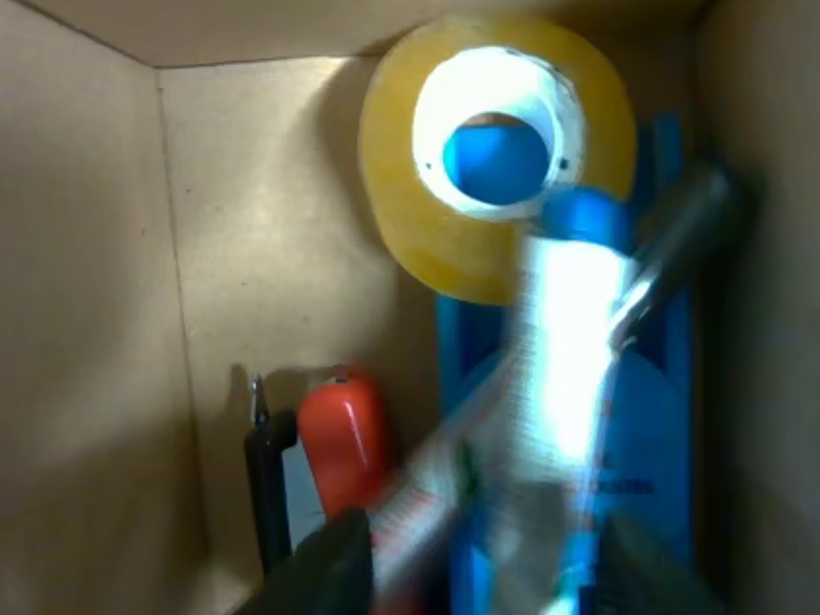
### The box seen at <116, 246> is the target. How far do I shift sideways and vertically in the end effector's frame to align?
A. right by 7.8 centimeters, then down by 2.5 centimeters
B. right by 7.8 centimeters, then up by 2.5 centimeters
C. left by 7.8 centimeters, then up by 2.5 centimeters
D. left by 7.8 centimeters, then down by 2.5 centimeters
C

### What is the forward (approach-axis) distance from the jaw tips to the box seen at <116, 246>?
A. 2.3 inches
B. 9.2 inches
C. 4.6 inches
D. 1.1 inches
A

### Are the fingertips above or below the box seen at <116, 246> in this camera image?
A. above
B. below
B

